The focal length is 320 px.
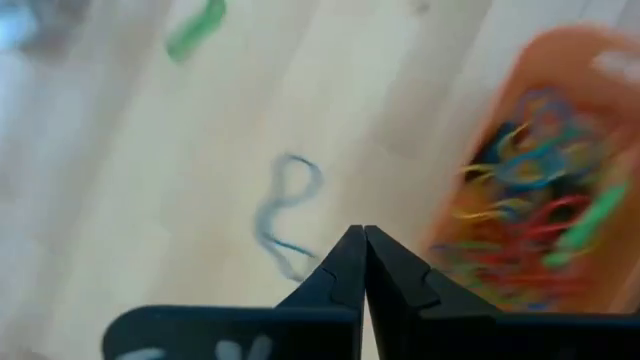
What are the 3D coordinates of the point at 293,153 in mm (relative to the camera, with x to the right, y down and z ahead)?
(-27, -28, 300)

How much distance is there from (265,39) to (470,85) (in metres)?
0.19

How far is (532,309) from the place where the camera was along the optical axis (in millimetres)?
260

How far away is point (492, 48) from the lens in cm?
27.3

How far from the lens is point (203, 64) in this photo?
0.32m

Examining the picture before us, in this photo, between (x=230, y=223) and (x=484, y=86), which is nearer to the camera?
(x=484, y=86)

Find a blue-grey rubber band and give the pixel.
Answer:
(265, 220)

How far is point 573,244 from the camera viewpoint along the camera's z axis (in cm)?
21.6

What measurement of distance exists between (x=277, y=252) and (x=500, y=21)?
28.1cm

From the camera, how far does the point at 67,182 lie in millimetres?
340

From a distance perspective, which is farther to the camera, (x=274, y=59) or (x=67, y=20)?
(x=67, y=20)

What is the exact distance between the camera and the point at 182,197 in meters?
0.32

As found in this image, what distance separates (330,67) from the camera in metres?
0.29

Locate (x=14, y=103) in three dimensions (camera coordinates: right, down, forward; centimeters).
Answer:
(-33.7, -8.8, 35.1)

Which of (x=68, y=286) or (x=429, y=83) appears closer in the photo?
(x=429, y=83)

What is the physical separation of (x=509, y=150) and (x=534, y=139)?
27mm

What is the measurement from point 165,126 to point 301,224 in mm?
168

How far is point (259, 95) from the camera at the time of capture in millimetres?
306
